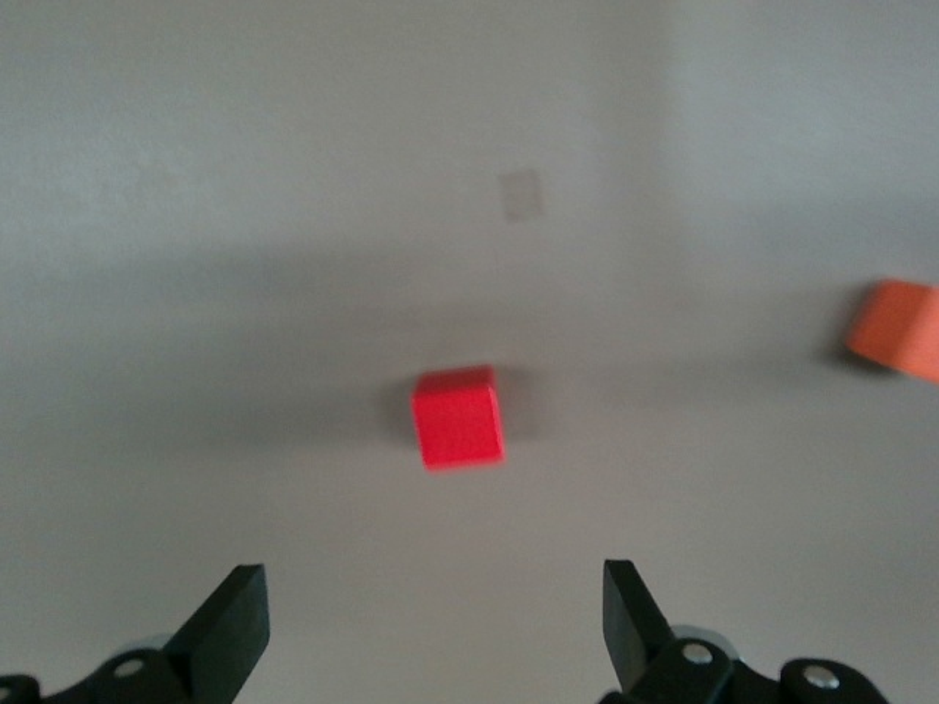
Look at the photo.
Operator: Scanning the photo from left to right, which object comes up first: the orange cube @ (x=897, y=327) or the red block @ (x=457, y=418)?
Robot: the red block
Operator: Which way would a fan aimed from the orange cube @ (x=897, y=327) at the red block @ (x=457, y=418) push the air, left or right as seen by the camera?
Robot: left
